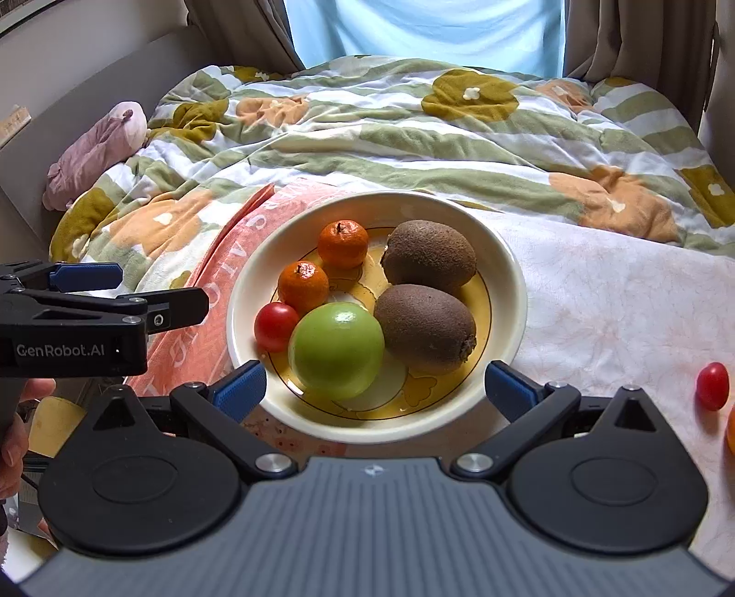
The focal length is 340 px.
**Question:** I'm trying to figure out if the spot at column 284, row 401 or the spot at column 574, row 147 is closer to the camera. Which?
**Answer:** the spot at column 284, row 401

**Question:** I'm trying to figure out if the spot at column 476, row 390 or the spot at column 160, row 199 is closer to the camera. Which?
**Answer:** the spot at column 476, row 390

**Question:** I'm trying to figure out if the spot at column 483, row 11 or the spot at column 432, row 324 is closer to the camera. Which?
**Answer:** the spot at column 432, row 324

**Question:** what depth is the spot at column 349, row 313 at
Roughly is fine.
**Answer:** 19 cm

**Question:** Tell me how far it is between the spot at column 574, row 147 and the spot at column 476, row 390. Roughly is fine.
**Answer:** 68 cm

**Question:** If you stretched a string from the spot at column 483, row 11 straight to the spot at column 432, row 324, how long would it be? Roughly is fine.
**Answer:** 139 cm

